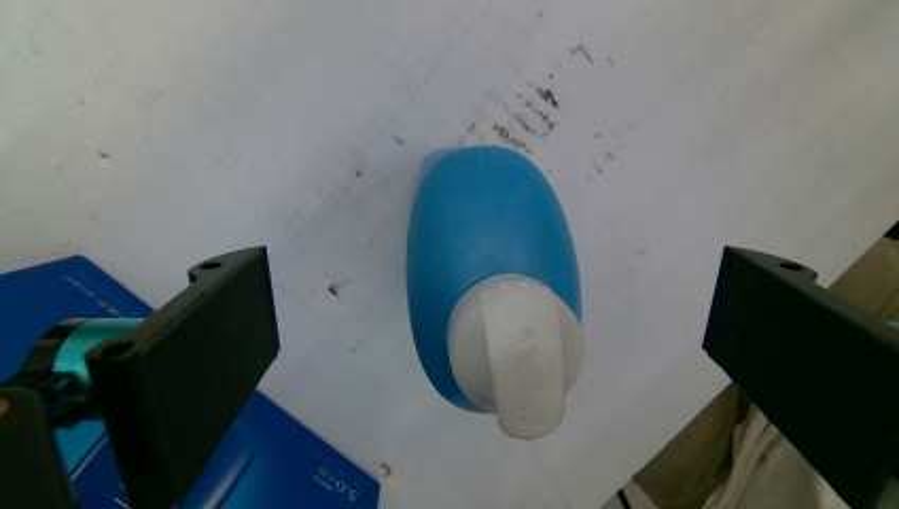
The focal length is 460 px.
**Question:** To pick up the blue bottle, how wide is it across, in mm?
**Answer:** 50

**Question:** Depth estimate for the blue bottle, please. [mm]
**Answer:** 124

